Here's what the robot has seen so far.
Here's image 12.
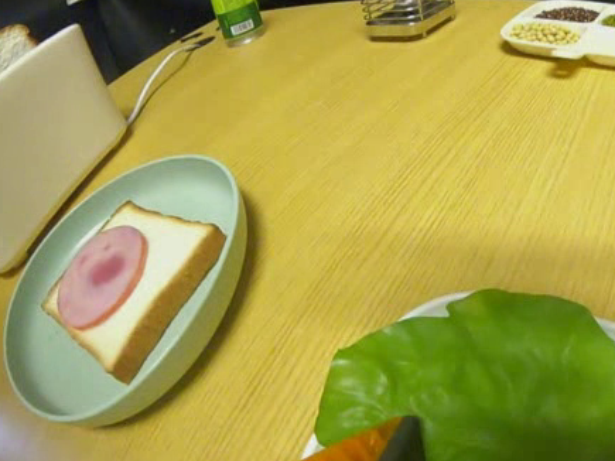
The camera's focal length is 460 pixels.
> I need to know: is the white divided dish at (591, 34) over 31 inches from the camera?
No
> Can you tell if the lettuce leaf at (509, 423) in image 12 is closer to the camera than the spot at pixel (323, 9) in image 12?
Yes
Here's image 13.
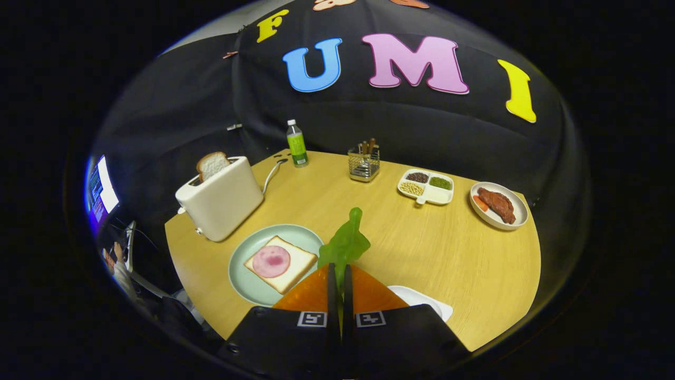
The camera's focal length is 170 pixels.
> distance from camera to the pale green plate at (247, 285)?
Looks like 9.1 inches.
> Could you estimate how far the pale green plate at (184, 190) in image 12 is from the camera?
12.5 inches, roughly.
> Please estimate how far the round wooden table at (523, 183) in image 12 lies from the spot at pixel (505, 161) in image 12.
It's about 1.0 inches.
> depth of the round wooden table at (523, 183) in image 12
The camera is 9.0 inches from the round wooden table at (523, 183) in image 12.
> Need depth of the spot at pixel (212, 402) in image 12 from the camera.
Looks like 7.9 inches.
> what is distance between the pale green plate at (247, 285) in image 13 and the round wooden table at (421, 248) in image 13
Looks like 12.8 inches.
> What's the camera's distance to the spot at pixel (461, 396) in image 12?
Roughly 5.2 inches from the viewpoint.
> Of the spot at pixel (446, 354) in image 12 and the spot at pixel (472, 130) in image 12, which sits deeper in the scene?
The spot at pixel (472, 130) in image 12 is more distant.
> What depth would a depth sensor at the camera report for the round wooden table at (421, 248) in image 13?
11.3 inches, roughly.
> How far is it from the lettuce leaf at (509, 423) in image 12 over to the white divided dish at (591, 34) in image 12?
15.0 inches or so.
